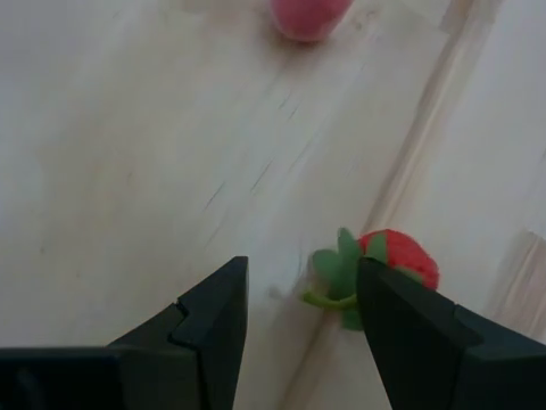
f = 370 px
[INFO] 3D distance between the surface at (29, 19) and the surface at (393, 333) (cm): 15.6
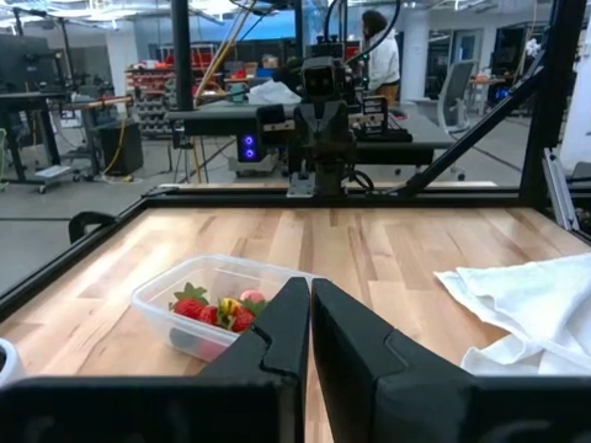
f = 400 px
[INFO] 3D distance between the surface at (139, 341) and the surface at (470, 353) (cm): 37.0
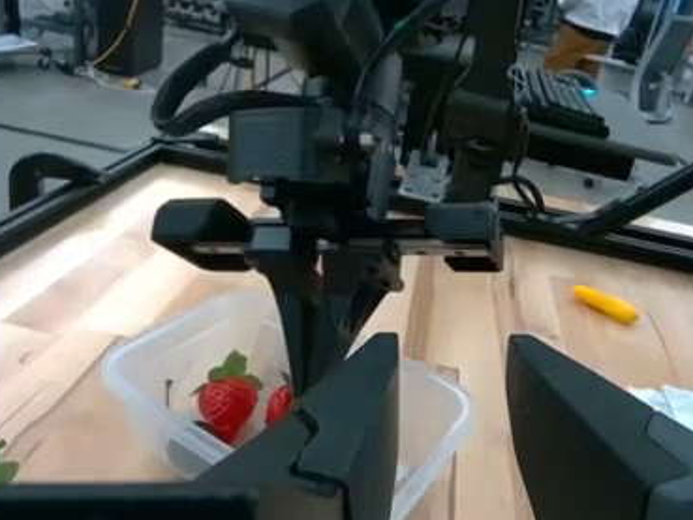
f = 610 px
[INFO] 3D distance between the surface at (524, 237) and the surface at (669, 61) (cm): 320.8
